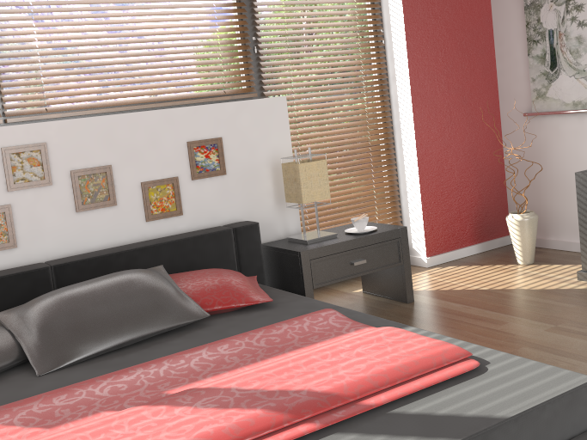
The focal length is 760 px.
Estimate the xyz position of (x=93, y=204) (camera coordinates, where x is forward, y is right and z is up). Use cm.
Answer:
(366, -96, 8)

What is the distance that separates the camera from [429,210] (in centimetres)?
497

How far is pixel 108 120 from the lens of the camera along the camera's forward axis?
12.1 ft

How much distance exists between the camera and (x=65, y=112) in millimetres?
3866

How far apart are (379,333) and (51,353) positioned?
1.18 m

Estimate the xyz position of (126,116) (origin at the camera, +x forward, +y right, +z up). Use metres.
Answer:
(3.72, -0.82, 0.51)

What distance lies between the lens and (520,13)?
16.3ft

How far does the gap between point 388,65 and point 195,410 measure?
132 inches

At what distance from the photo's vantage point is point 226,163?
4035 mm

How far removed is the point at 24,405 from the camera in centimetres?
234

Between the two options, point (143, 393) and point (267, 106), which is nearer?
point (143, 393)

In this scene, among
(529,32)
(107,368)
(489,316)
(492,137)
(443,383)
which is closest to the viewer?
(443,383)

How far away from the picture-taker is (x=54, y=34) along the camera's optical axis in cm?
384

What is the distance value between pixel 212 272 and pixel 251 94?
138cm

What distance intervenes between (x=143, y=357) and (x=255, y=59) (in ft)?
7.25

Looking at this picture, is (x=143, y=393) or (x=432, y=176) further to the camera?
(x=432, y=176)

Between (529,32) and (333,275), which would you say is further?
(529,32)

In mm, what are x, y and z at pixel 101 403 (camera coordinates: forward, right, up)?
(2304, -572, -546)

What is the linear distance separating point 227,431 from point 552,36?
3754 millimetres

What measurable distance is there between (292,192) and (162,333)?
1241 millimetres

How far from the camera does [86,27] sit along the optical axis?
12.7 feet

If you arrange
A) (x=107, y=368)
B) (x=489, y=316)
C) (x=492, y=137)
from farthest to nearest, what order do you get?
(x=492, y=137)
(x=489, y=316)
(x=107, y=368)

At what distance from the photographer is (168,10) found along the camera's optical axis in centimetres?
415
